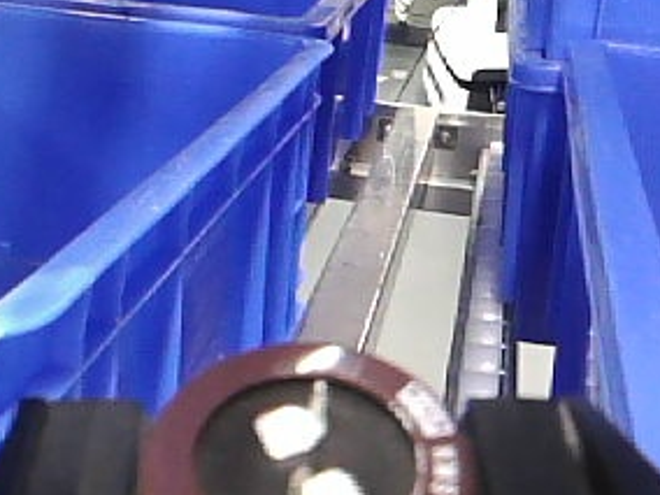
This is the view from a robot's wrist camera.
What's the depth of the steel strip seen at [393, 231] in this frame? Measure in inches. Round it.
It's 31 inches away.

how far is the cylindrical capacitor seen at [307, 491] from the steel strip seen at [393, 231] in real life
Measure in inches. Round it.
~28 inches

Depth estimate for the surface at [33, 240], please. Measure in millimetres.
About 690 millimetres from the camera.

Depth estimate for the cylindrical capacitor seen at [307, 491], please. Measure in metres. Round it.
0.09 metres.

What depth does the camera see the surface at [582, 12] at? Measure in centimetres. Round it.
63 centimetres.

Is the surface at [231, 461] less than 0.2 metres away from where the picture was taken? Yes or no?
Yes.

